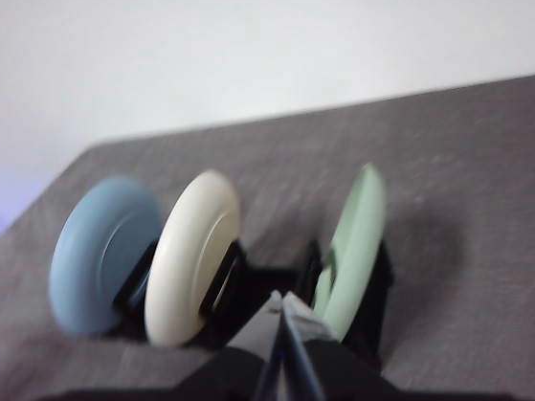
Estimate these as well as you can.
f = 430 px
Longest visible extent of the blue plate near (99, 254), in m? 0.184 m
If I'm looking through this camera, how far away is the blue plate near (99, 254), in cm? 45.0 cm
